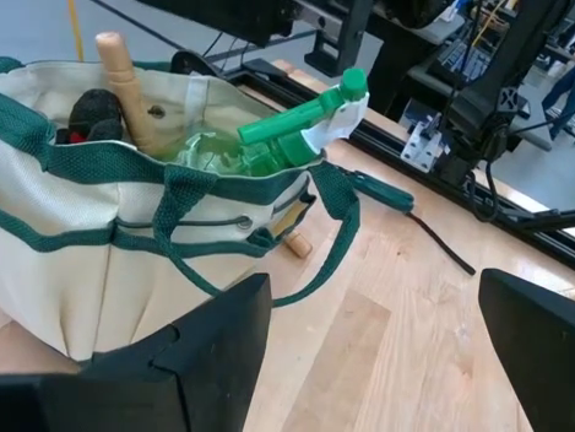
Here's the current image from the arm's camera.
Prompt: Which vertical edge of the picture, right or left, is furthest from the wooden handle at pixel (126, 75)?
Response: right

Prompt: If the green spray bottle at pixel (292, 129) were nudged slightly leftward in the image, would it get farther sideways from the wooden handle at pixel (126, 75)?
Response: no

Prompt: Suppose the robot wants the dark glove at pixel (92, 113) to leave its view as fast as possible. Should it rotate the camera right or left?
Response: right

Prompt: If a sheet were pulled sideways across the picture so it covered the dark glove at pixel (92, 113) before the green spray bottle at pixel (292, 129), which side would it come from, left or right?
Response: left

